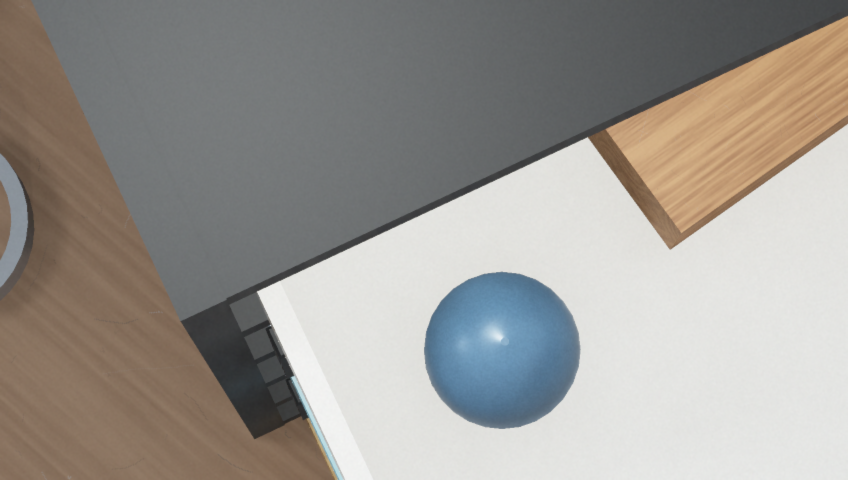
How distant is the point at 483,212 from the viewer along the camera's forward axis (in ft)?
3.192

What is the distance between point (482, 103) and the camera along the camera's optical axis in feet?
2.923

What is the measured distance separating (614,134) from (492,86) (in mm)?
63

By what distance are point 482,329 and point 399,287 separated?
61 mm

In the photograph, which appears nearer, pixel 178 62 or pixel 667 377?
pixel 178 62

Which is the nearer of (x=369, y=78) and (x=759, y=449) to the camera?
(x=369, y=78)

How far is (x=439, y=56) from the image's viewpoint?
89.3 cm

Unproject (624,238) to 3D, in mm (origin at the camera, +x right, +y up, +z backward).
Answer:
(69, 1, -972)

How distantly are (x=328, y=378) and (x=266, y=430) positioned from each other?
36.2cm

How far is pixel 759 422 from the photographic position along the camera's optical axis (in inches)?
37.92

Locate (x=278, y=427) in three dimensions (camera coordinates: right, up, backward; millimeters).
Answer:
(-68, -88, -1334)

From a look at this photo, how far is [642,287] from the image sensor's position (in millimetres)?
970

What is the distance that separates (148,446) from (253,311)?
0.379 m

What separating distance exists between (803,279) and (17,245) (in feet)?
1.564

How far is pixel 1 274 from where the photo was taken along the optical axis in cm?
132.2

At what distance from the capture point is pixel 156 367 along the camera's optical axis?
134.0 centimetres

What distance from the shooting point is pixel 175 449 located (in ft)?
4.379

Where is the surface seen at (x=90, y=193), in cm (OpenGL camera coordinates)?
(-15.9, 2.2, -135.3)

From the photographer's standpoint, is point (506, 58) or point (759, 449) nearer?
point (506, 58)

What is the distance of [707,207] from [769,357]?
65 mm

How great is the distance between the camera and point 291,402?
1323 millimetres
